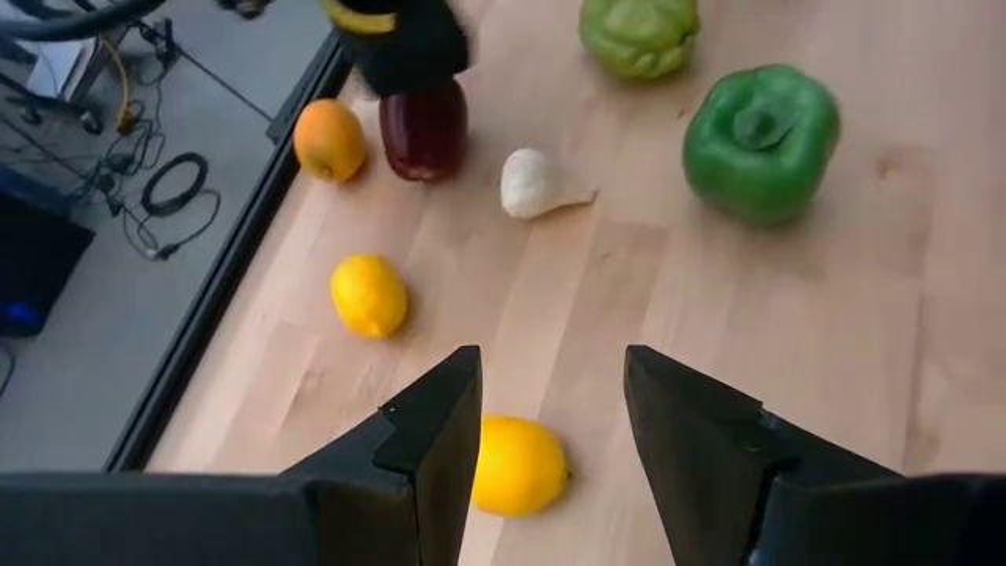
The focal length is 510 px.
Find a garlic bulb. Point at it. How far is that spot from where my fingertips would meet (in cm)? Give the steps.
Where the fingertips would meet: at (554, 377), depth ≈ 11.0 cm
Garlic bulb: at (539, 189), depth ≈ 34.6 cm
Ahead = object depth - fingertip depth = 34.6 - 11.0 = 23.6 cm
Right of the fingertips ≈ 1.2 cm
Down from the fingertips ≈ -8.6 cm
Distance = √(ahead² + right² + down²) = √(23.6² + 1.2² + (-8.6)²) = 25.1 cm
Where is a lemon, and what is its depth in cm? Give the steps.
Pixel: (368, 288)
Opposite edges: (368, 255), (368, 337)
Span in the image = 337 - 255 = 82 px
Actual span ≈ 5.8 cm
Distance from the camera = focal length · actual span / span in the image = 510 · 5.8 / 82 = 36.1 cm
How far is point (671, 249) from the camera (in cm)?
33.4
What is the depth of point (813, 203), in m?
0.315
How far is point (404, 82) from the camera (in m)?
0.255
